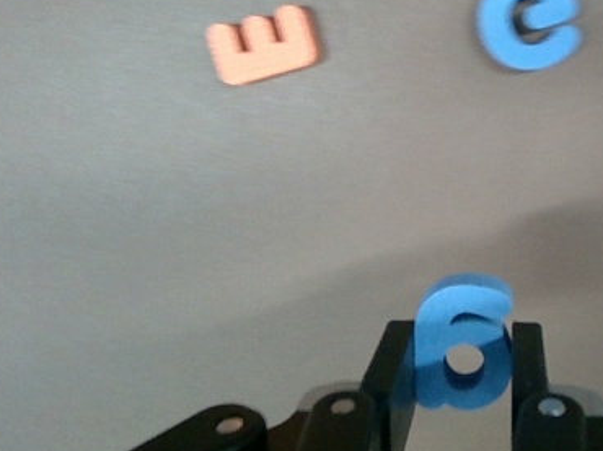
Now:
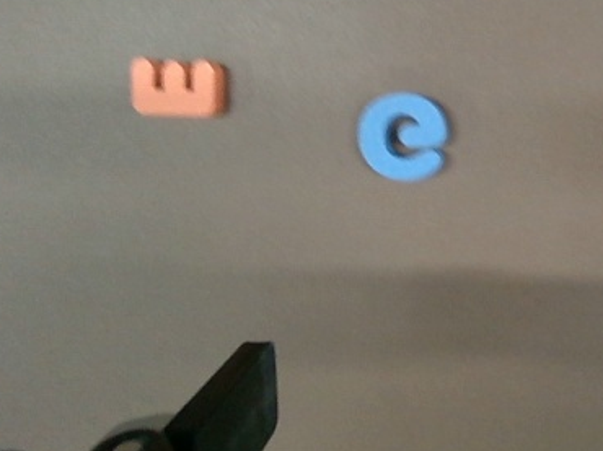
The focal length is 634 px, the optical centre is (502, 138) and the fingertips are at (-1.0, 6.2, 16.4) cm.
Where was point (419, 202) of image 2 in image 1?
[565, 90]
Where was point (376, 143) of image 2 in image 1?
[502, 36]
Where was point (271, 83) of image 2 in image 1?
[365, 8]
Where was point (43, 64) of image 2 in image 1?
[107, 67]
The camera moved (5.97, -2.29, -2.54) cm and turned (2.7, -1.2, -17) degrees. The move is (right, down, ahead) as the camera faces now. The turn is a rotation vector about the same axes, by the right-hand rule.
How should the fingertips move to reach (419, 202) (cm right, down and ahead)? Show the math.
In image 1: (565, 90)
Lens distortion: small
Corrected for the turn = (565, 90) rotated by (-2.7, 1.2, 17) degrees = (585, 142)
Disparity in x = 585 - 419 = 166 px
Pixels from centre = 585 - 502 = 83 px
Depth = (focal length · move right - pixels from centre · move ahead) / disparity = (634 · 5.97 - 83 · (-2.54)) / 166 = (3784.98 - (-210.82)) / 166 = 3995.8 / 166 = 24.1 cm
Right of the camera = (x - centre x) · depth / focal length = (419 - 502) · 24.1 / 634 = -3.2 cm
Down from the camera = (y - centre y) · depth / focal length = (202 - 138) · 24.1 / 634 = 2.4 cm
Offset = (right, down, depth) - fingertips = (-3.2, 2.4, 24.1) - (-1.0, 6.2, 16.4) = (-2.2, -3.8, 7.7) cm
Between the fingers? no
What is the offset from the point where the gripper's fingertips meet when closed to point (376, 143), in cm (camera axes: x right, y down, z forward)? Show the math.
In image 1: (502, 36)
Lens distortion: small
Corrected for the turn = (502, 36) rotated by (-2.7, 1.2, 17) degrees = (540, 72)
Disparity in x = 540 - 376 = 164 px
Pixels from centre = 540 - 502 = 38 px
Depth = (focal length · move right - pixels from centre · move ahead) / disparity = (634 · 5.97 - 38 · (-2.54)) / 164 = (3784.98 - (-96.52)) / 164 = 3881.5 / 164 = 23.7 cm
Right of the camera = (x - centre x) · depth / focal length = (376 - 502) · 23.7 / 634 = -4.7 cm
Down from the camera = (y - centre y) · depth / focal length = (143 - 138) · 23.7 / 634 = 0.2 cm
Offset = (right, down, depth) - fingertips = (-4.7, 0.2, 23.7) - (-1.0, 6.2, 16.4) = (-3.7, -6.0, 7.3) cm
Between the fingers? no
